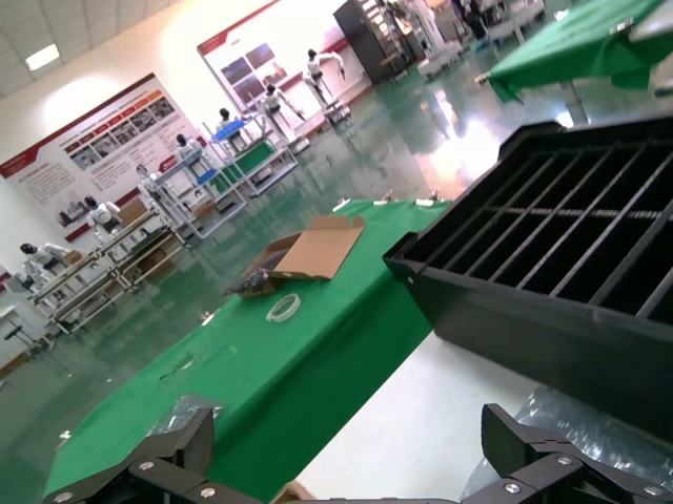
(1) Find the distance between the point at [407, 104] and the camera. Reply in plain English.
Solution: The distance between the lens and the point at [407, 104] is 226.2 inches.
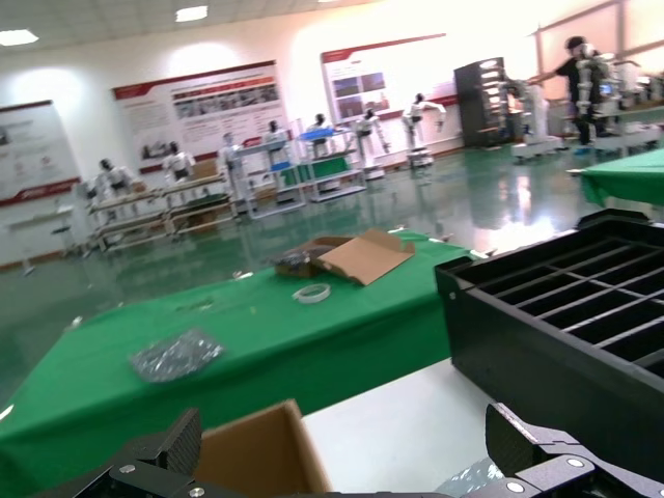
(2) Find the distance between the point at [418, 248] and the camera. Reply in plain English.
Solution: The distance between the lens and the point at [418, 248] is 49.1 inches.
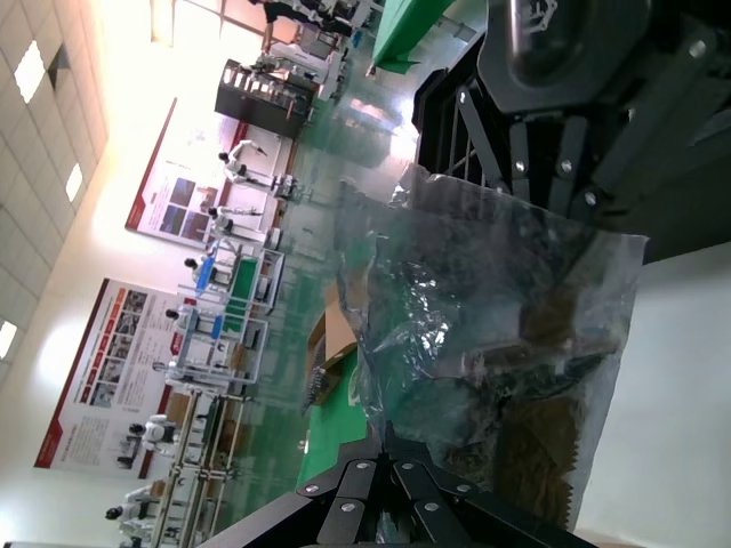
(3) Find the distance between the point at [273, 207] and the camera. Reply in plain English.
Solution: The distance between the lens and the point at [273, 207] is 303.8 inches.
